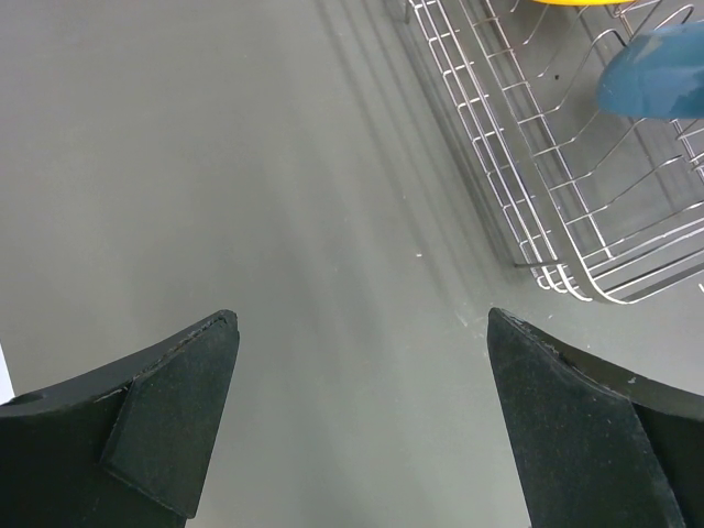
Measured from the camera, the spot at pixel [463, 125] is 36.6 cm away.
Seen from the camera, of the spot at pixel [75, 108] and the spot at pixel [637, 96] the further one is the spot at pixel [75, 108].
Of the spot at pixel [36, 165] and the spot at pixel [102, 438], the lower depth value goes to the spot at pixel [102, 438].
The distance between the camera and the spot at pixel [595, 457] comes out to 7.9 cm.
The spot at pixel [463, 125] and the spot at pixel [36, 165] sit about 34.2 cm from each other.
Judging by eye, the spot at pixel [135, 328] is 31.8 cm from the camera.
From the spot at pixel [637, 96] to the spot at pixel [102, 438] it is 34.0 cm.
